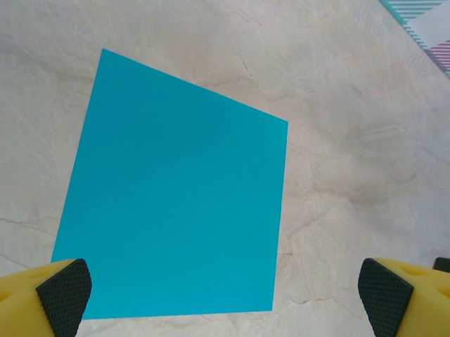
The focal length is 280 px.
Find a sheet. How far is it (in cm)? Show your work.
Pixel: (176, 189)
Edges: (154, 316), (207, 90)
Apparent size = √((207 - 154)² + (316 - 90)²) = 232 px
True size ≈ 19.7 cm
Depth = focal length · true size / apparent size = 280 · 19.7 / 232 = 23.8 cm
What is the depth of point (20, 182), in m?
0.18
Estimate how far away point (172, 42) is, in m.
0.24
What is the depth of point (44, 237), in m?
0.18
